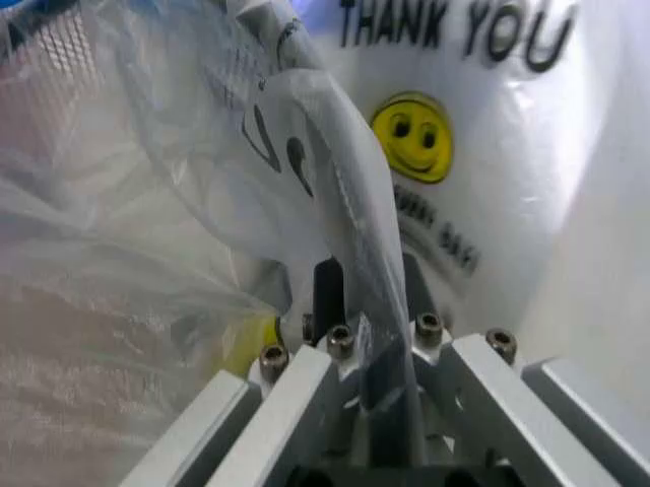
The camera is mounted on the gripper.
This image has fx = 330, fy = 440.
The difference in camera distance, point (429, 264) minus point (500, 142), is eight centimetres.
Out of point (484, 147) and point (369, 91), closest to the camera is point (484, 147).
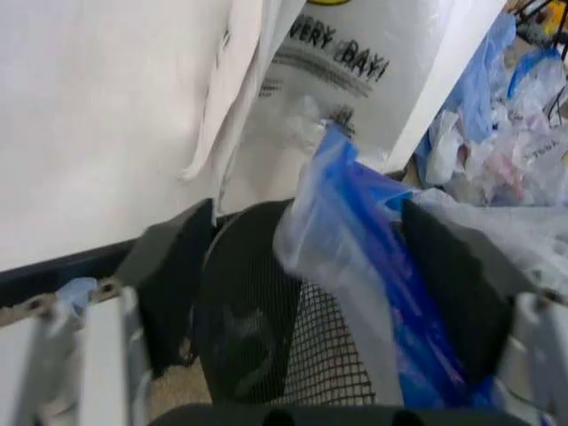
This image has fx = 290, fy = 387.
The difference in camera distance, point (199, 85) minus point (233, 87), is nine centimetres.
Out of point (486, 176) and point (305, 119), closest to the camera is point (305, 119).
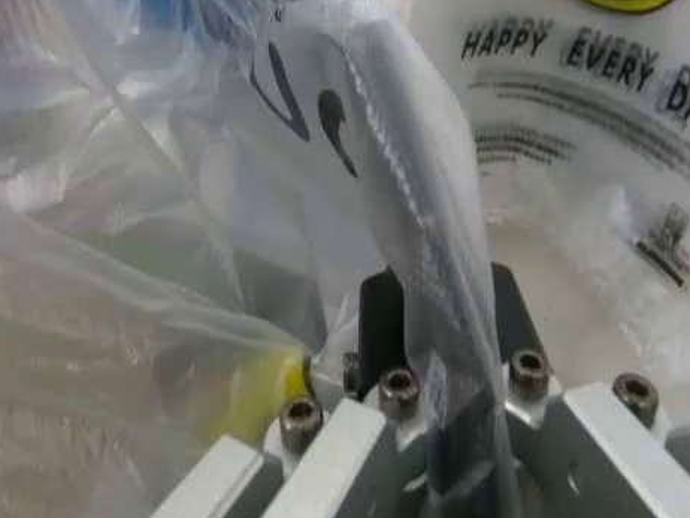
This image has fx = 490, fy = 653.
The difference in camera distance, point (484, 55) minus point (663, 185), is five centimetres.
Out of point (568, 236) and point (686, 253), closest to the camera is point (686, 253).
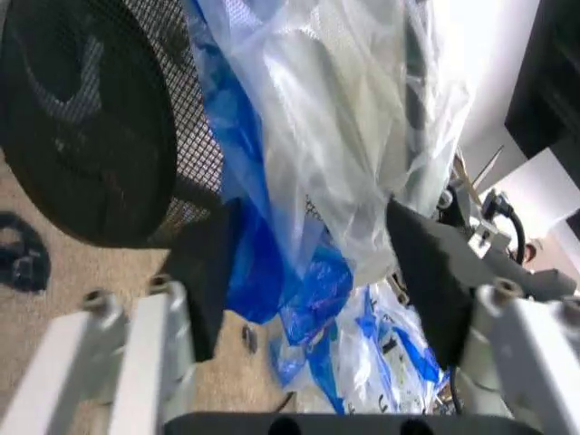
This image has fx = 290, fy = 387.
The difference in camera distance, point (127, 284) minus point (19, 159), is twenty-four centimetres.
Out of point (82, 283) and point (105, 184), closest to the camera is point (105, 184).
